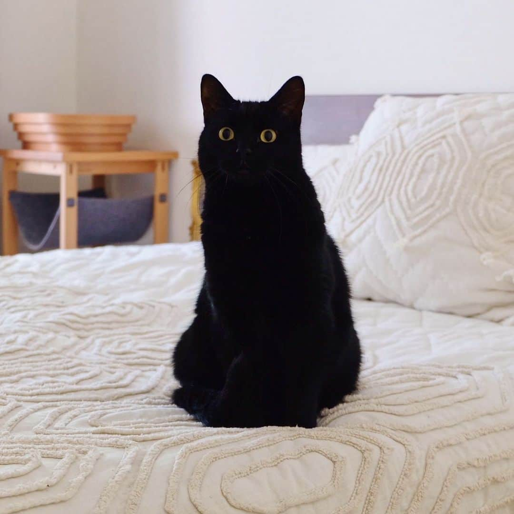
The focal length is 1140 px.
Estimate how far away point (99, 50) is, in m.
3.401
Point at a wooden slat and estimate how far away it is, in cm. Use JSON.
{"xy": [119, 156], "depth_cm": 302.5}
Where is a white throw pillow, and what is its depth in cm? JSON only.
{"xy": [327, 171], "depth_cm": 234.3}
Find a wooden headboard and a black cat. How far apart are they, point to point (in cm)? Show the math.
Wooden headboard: pixel (334, 117), depth ≈ 261.9 cm
Black cat: pixel (263, 275), depth ≈ 166.4 cm
Difference across the image ≈ 38.6 cm
Depth difference = 261.9 - 166.4 = 95.5 cm
Straight-line distance = √(difference across the image² + depth difference²) = √(38.6² + 95.5²) = 103.0 cm
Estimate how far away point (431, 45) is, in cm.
246.6
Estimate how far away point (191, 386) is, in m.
1.744
